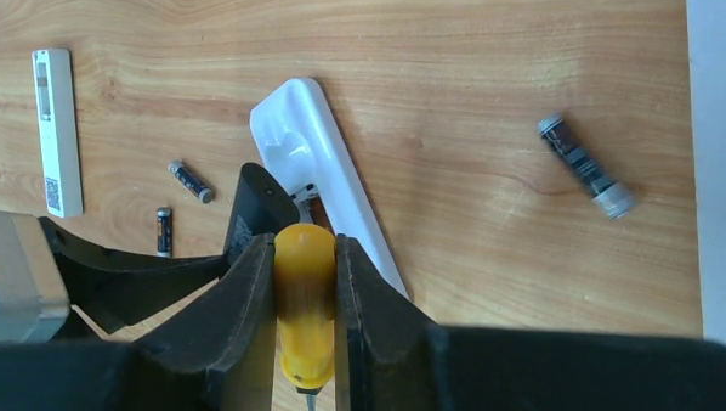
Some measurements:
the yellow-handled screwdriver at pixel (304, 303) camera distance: 135 millimeters
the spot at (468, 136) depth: 226 millimeters
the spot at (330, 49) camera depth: 260 millimeters
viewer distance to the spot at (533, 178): 214 millimeters
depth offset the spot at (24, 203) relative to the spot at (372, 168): 287 millimeters
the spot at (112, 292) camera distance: 237 millimeters
